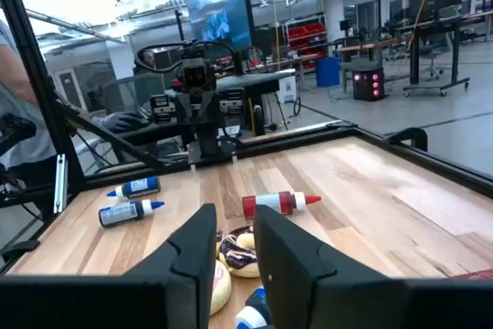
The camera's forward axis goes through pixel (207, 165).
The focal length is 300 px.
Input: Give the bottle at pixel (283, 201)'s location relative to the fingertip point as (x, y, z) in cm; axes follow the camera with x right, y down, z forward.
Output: (10.5, 3.6, 34.9)
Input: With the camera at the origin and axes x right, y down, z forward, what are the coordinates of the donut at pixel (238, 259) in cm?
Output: (3.6, 10.9, 35.1)
